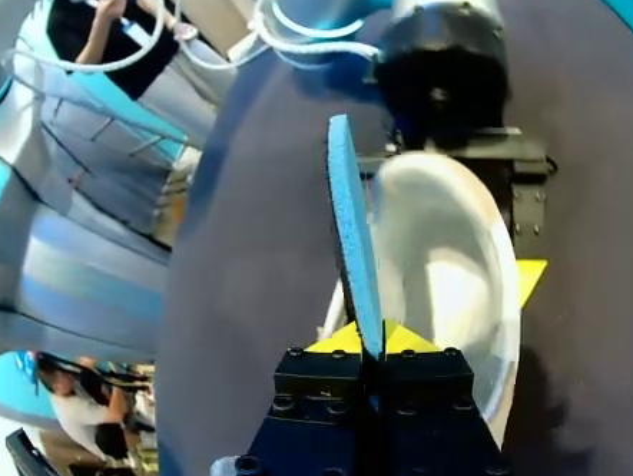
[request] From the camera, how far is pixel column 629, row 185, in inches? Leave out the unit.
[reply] 5
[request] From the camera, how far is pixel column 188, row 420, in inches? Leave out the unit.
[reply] 11
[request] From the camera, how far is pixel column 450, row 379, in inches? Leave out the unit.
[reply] 3
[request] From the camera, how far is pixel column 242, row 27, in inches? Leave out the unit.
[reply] 74
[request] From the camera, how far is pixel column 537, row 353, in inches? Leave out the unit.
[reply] 6
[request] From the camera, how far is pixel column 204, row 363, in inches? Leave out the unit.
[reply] 11
